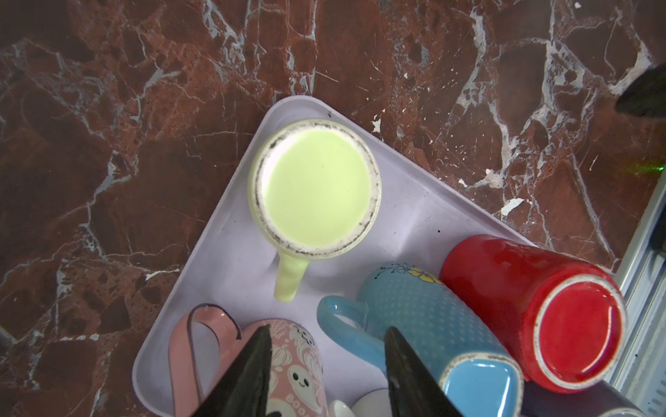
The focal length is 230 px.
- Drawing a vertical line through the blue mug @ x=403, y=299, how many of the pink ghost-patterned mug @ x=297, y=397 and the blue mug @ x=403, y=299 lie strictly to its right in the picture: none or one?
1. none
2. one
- 1. none
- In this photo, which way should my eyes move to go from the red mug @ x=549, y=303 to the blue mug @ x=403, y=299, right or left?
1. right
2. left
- 2. left
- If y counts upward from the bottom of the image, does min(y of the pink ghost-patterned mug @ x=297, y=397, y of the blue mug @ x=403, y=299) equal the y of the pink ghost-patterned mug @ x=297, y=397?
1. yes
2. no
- 1. yes
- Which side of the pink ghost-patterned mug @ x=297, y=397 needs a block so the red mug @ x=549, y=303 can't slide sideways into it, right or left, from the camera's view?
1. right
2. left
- 1. right
